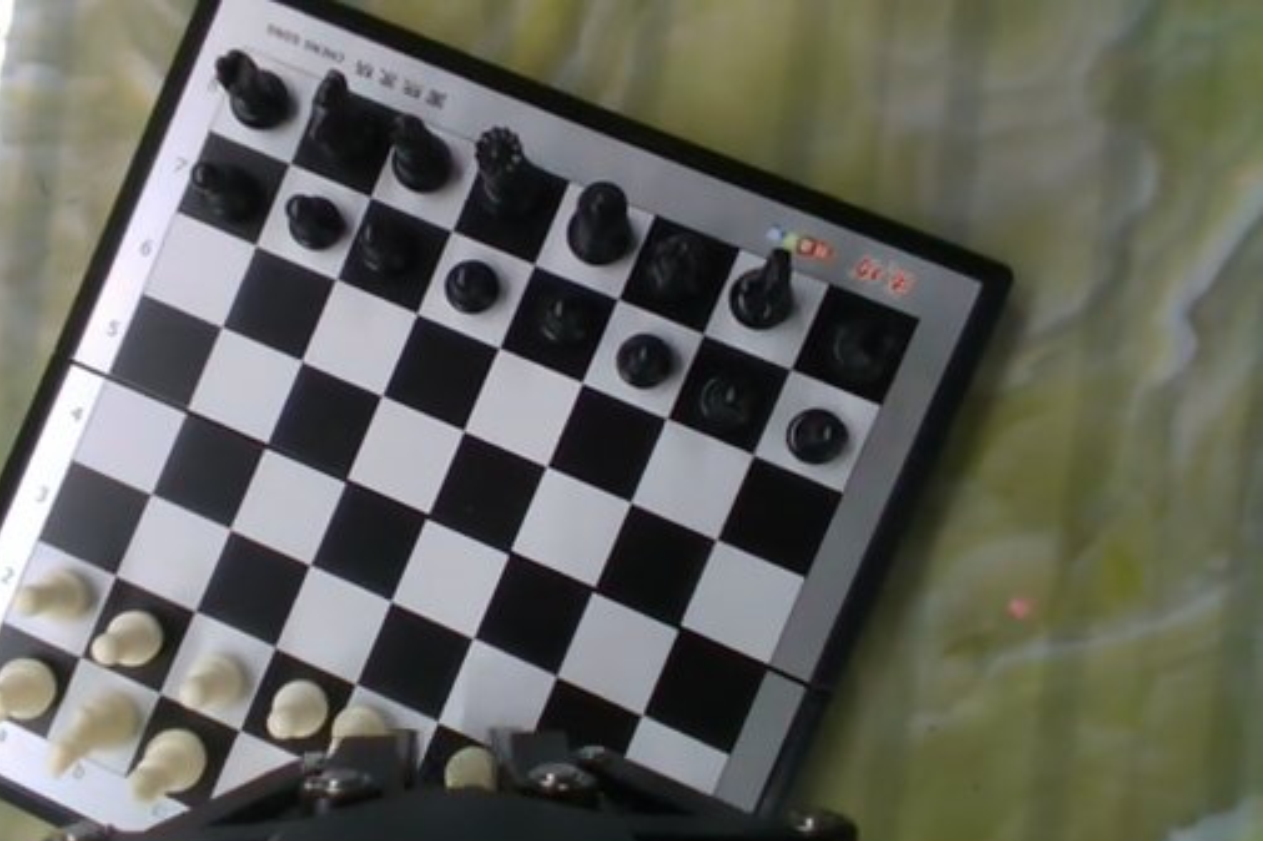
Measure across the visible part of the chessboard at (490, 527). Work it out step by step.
True span ≈ 20.7 cm
Edges: (60, 347), (836, 672)
Span in the image = √((836 − 60)² + (672 − 347)²) = 841 px
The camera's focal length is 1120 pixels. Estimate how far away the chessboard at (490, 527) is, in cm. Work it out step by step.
Depth = focal length × true span / span in the image = 1120 × 20.7 / 841 = 27.6 cm
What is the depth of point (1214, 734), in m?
0.274
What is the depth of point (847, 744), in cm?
28.2
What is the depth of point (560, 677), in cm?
27.3
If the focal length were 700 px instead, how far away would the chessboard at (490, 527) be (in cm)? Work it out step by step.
Depth = focal length × true span / span in the image = 700 × 20.7 / 841 = 17.2 cm
